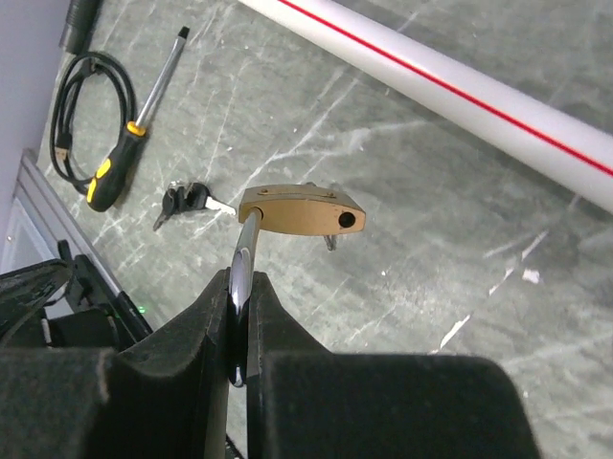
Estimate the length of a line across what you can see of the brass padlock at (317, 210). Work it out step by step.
True size ≈ 5.7 cm
Edges: (238, 210), (363, 210)
Size in the image = 363 − 238 = 125 px
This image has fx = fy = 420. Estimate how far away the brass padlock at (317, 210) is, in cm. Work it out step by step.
Depth = focal length × true size / size in the image = 420 × 5.7 / 125 = 19.2 cm
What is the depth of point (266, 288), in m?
0.124
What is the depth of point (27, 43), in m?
0.483
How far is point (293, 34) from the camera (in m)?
0.281
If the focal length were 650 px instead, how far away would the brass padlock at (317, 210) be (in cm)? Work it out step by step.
Depth = focal length × true size / size in the image = 650 × 5.7 / 125 = 29.6 cm
